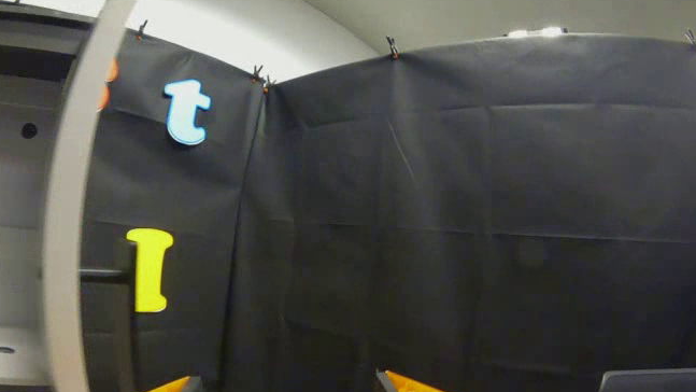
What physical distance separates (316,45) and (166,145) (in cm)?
155.1

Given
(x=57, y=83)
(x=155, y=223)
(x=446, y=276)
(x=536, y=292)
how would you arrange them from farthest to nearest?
(x=155, y=223) > (x=446, y=276) > (x=536, y=292) > (x=57, y=83)

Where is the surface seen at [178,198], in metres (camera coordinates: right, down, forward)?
(-0.574, 0.003, 1.067)

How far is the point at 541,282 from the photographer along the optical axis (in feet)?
2.361

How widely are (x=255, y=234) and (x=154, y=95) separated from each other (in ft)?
2.256

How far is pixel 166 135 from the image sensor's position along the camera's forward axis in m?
1.034

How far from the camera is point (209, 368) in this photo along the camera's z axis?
109.0 centimetres

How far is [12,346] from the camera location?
32.5 cm

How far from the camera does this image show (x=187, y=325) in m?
1.051

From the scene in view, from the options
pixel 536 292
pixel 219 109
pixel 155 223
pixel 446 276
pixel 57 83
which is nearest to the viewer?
pixel 57 83

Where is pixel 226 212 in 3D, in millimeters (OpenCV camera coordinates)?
(-452, 67, 1225)

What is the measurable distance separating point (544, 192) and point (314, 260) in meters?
0.727

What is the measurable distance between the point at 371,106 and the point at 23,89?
100.0 centimetres

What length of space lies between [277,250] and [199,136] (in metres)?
0.548

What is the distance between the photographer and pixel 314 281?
1.064 metres

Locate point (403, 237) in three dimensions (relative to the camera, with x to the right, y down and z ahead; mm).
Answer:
(158, 128, 945)

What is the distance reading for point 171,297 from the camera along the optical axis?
1.016 m

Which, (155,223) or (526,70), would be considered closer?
(526,70)

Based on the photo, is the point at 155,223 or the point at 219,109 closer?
the point at 155,223

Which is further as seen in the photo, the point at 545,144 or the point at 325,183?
the point at 325,183

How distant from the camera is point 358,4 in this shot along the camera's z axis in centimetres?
221.8

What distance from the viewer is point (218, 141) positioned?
1.215m

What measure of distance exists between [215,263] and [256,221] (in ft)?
0.778
